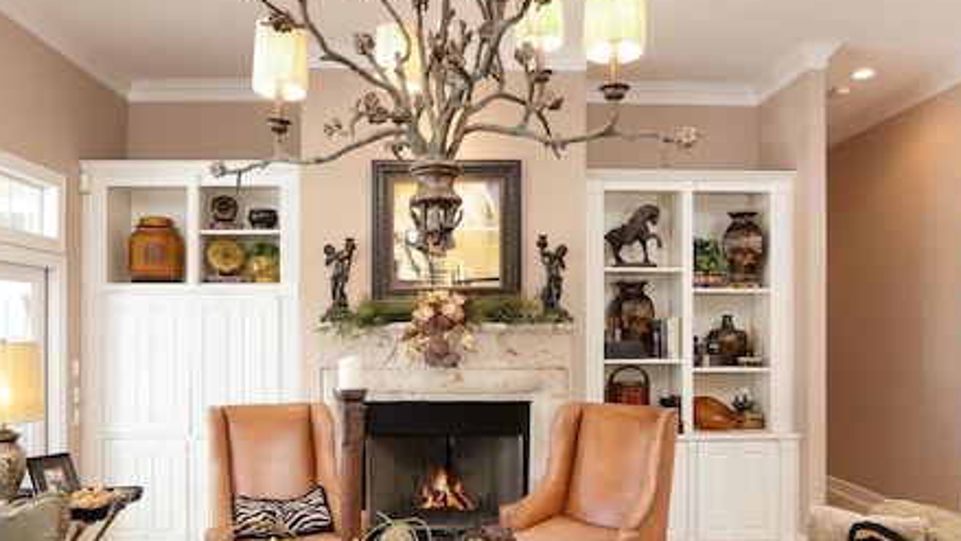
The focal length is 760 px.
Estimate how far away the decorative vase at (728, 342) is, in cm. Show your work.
Endpoints: (727, 313), (727, 365)
Physical size ~ 34.6 cm
Apparent size = 365 - 313 = 52 px
Distance from the camera = focal length * physical size / apparent size = 760 * 34.6 / 52 = 505.7 cm
